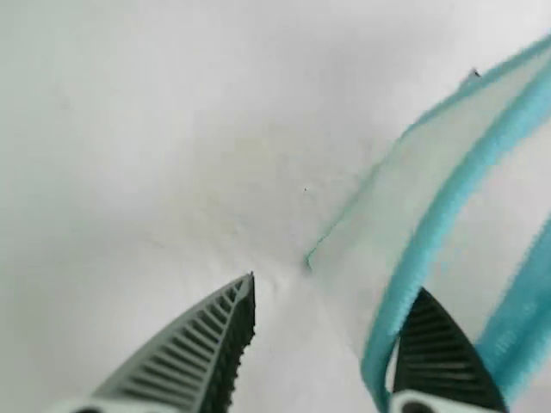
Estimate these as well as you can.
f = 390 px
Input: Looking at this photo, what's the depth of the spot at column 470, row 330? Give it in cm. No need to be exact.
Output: Approximately 28 cm
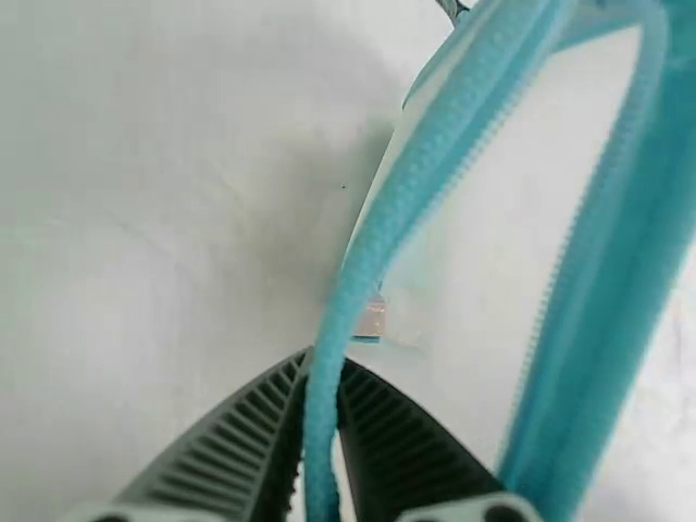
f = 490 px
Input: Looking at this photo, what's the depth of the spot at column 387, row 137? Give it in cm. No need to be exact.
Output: Approximately 27 cm
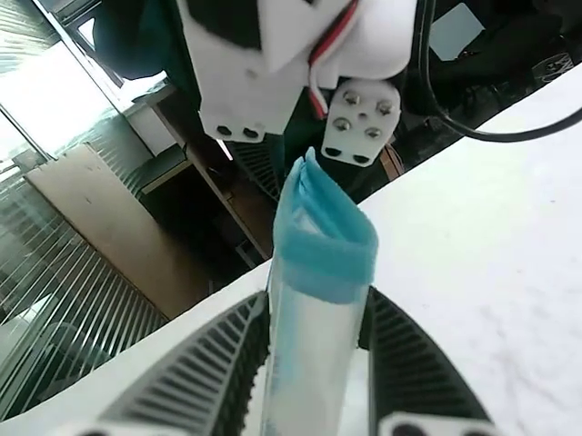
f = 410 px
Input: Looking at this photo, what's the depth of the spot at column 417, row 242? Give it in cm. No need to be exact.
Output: Approximately 39 cm
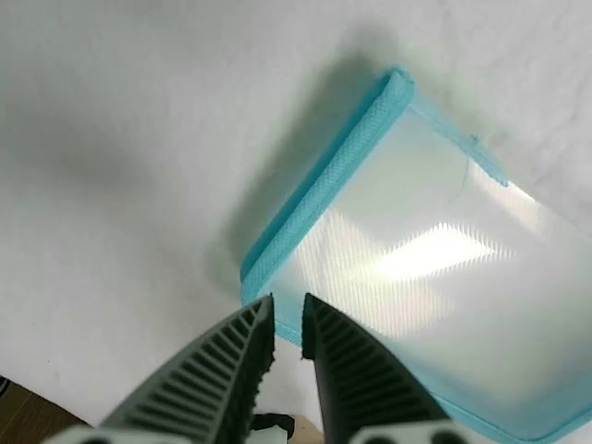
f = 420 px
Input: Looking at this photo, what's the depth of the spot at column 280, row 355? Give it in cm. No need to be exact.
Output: Approximately 25 cm
